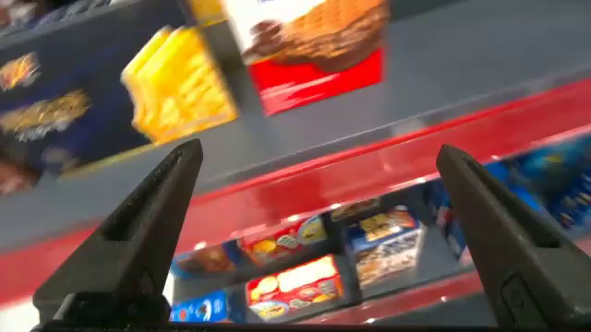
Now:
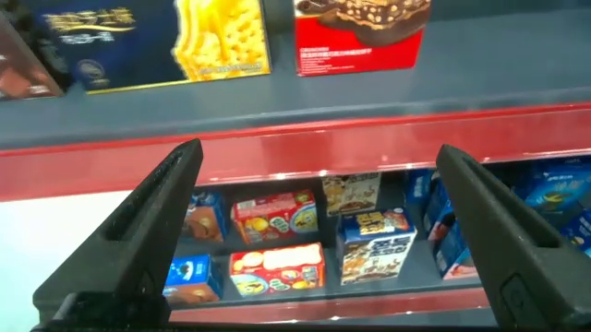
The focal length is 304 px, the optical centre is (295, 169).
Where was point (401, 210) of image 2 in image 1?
[403, 207]
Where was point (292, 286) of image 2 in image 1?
[312, 301]
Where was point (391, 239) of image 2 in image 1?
[399, 238]
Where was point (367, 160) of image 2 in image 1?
[354, 192]
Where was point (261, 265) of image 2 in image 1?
[278, 289]
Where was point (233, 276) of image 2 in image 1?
[252, 306]
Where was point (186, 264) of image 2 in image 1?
[204, 303]
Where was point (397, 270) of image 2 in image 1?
[412, 264]
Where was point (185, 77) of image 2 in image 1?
[151, 141]
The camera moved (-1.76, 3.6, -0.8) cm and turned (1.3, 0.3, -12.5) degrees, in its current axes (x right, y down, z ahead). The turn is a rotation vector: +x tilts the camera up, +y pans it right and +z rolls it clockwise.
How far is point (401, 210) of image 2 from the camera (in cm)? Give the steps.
In image 1: (403, 207)
Lens distortion: small
Without the rotation = (403, 207) rotated by (-1.3, -0.3, 12.5) degrees = (390, 236)
Parallax in y = 236 - 210 = 26 px
Pixels from centre = 236 - 169 = 67 px
Depth = (focal length * move down - pixels from centre * move ahead) / parallax = (304 * 3.6 - 67 * (-0.8)) / 26 = (1094.4 - (-53.6)) / 26 = 1148 / 26 = 44.2 cm
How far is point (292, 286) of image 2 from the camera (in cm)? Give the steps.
In image 1: (312, 301)
Lens distortion: small
Without the rotation = (312, 301) rotated by (-1.3, -0.3, 12.5) degrees = (281, 310)
Parallax in y = 310 - 286 = 24 px
Pixels from centre = 310 - 169 = 141 px
Depth = (focal length * move down - pixels from centre * move ahead) / parallax = (304 * 3.6 - 141 * (-0.8)) / 24 = (1094.4 - (-112.8)) / 24 = 1207.2 / 24 = 50.3 cm
